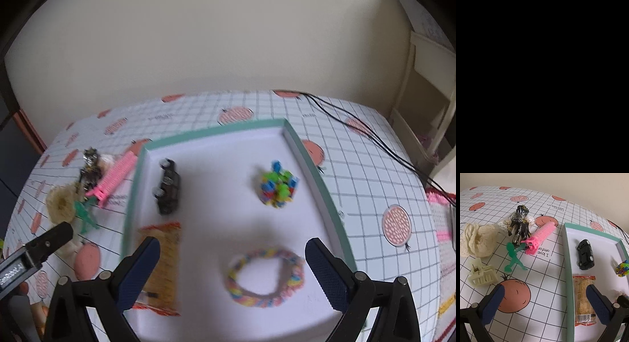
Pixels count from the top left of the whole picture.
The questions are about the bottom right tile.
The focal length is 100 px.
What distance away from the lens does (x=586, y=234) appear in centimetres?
25.7

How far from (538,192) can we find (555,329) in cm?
49.5

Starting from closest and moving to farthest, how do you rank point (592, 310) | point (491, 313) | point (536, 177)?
point (491, 313), point (592, 310), point (536, 177)

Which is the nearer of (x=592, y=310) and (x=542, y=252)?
(x=592, y=310)

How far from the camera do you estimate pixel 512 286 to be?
160 millimetres

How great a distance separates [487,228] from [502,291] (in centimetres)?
14.9

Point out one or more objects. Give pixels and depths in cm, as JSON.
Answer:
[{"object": "pomegranate-print grid cloth", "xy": [529, 300], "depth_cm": 15.3}, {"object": "cream cloth", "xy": [477, 240], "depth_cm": 16.5}, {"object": "green-rimmed white tray", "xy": [568, 275], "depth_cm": 17.1}, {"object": "snack packet", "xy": [582, 300], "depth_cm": 14.2}, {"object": "green toy man", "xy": [514, 258], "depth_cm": 16.8}, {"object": "black toy car", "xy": [585, 254], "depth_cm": 19.1}]

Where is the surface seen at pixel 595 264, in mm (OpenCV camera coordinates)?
(126, 17, 216)

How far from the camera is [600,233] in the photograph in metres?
0.252

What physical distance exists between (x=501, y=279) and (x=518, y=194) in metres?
0.375

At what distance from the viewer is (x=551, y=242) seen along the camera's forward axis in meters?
0.229

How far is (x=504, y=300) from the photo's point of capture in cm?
14.4

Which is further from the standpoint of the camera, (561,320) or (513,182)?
(513,182)

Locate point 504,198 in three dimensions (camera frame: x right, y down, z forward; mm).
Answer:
(-166, -242, 315)

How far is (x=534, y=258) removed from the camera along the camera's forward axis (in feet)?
0.650

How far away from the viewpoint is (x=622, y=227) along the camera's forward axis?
402 mm

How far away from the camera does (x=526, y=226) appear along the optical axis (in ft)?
0.630

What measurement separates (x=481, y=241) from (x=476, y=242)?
0.013 meters
